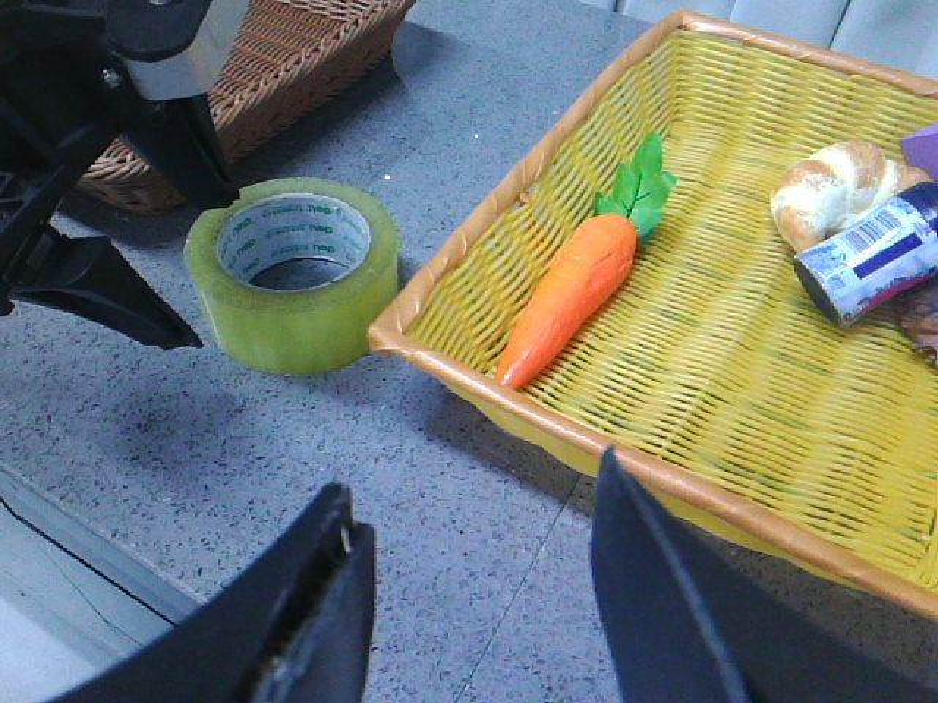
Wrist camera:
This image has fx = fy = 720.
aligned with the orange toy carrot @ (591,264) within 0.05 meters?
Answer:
no
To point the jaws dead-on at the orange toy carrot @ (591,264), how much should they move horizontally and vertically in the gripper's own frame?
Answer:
0.063 meters to the right / 0.030 meters down
